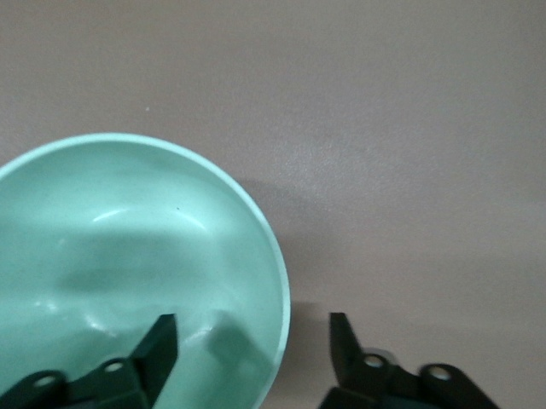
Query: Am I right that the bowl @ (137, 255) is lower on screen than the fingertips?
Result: No.
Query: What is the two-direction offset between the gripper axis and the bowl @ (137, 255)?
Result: 5.8 centimetres left, then 3.5 centimetres up.
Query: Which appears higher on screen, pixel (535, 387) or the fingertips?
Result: The fingertips.
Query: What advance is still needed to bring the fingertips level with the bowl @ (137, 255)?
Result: 0.6 centimetres.
